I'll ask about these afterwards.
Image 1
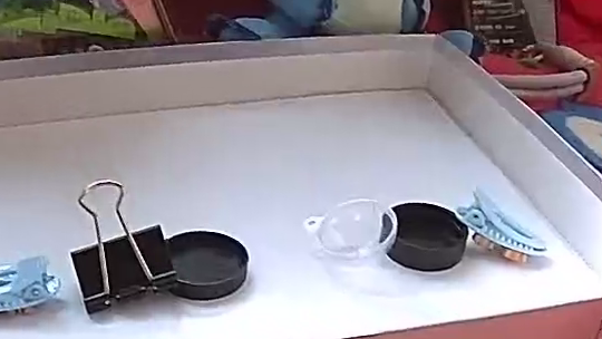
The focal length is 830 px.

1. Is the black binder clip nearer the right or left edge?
Left
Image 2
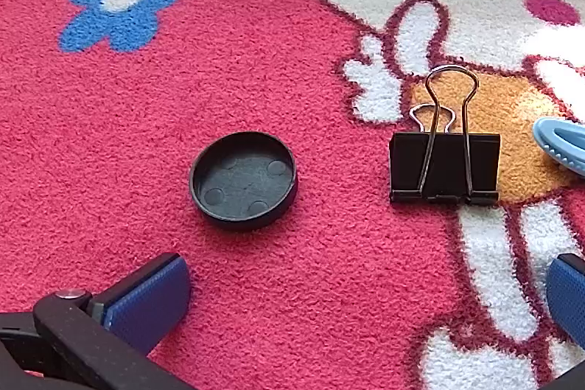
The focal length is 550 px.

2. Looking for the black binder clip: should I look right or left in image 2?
Right
